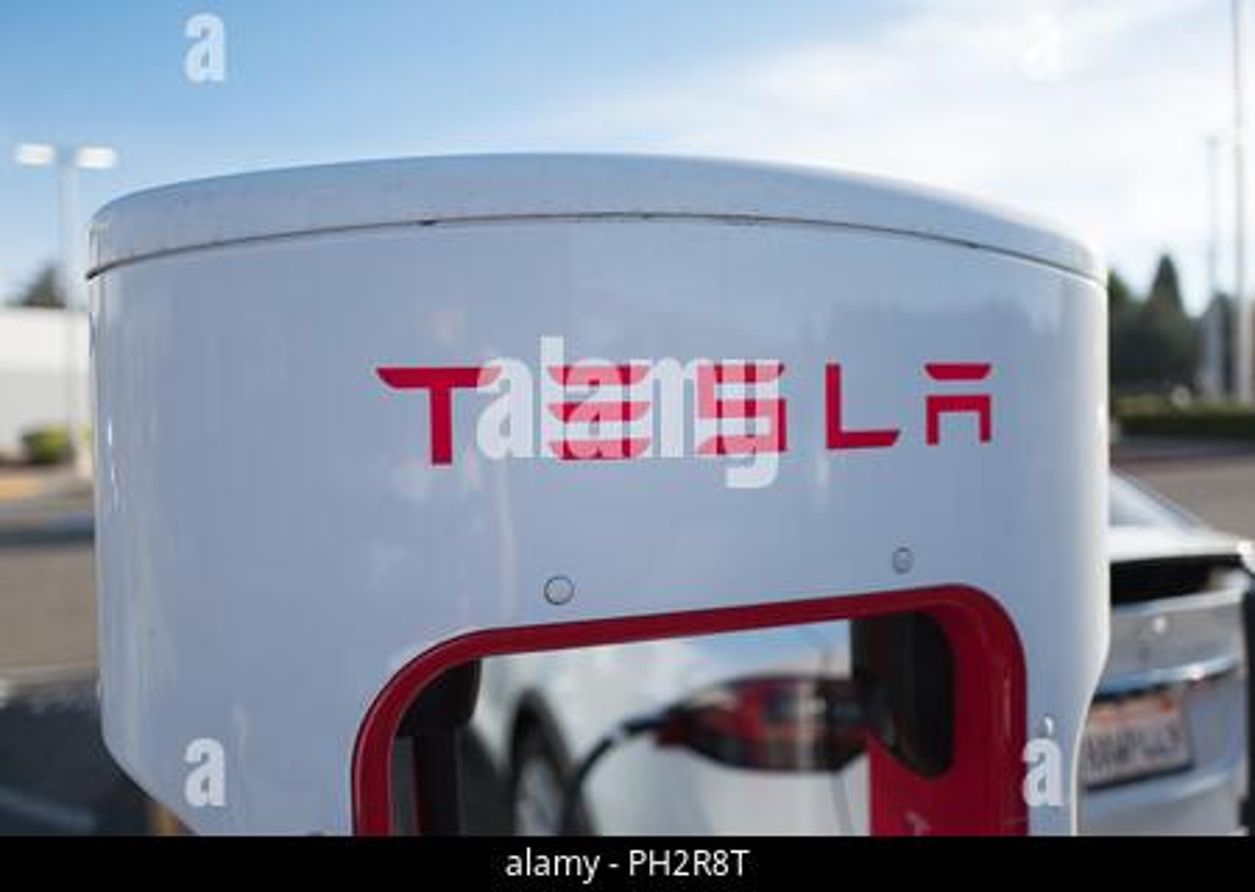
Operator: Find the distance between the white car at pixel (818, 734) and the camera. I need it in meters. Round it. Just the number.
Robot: 4.29
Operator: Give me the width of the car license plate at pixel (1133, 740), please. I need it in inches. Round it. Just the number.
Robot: 11
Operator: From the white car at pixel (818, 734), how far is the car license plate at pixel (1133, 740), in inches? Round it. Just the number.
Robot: 35
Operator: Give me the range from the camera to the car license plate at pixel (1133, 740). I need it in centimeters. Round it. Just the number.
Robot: 446
